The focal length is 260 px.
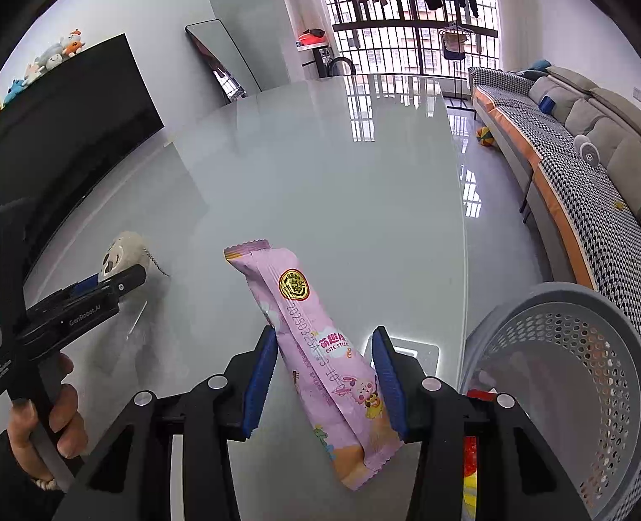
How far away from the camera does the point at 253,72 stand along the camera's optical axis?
69.32 inches

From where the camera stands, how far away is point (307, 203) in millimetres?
266

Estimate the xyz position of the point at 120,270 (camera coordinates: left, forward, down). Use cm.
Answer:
(17.6, 17.6, 0.6)

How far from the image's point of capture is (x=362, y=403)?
0.088 m

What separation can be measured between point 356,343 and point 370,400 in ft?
0.225

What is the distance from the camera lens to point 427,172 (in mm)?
264

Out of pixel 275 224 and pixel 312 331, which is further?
pixel 275 224

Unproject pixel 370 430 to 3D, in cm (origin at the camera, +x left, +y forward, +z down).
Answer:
(-1.9, 8.2, 6.6)

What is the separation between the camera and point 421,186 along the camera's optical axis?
0.815 feet

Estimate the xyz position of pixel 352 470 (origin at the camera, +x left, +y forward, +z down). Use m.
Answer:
(-0.012, 0.076, 0.083)

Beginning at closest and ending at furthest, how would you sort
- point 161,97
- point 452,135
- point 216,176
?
1. point 452,135
2. point 216,176
3. point 161,97

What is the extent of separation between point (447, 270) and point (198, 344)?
202mm

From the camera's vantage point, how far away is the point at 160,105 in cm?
124.2

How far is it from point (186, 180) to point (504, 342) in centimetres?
52.0

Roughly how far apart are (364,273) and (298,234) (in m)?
0.077

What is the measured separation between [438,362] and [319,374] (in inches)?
3.42

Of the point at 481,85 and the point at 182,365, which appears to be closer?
the point at 182,365

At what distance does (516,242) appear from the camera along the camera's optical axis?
1022mm

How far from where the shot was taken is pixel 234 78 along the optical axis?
1747 millimetres

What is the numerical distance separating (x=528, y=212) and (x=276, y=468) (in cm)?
150.2

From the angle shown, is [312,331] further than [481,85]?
No

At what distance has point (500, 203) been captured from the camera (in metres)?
1.219

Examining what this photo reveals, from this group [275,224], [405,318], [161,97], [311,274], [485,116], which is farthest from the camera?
[485,116]
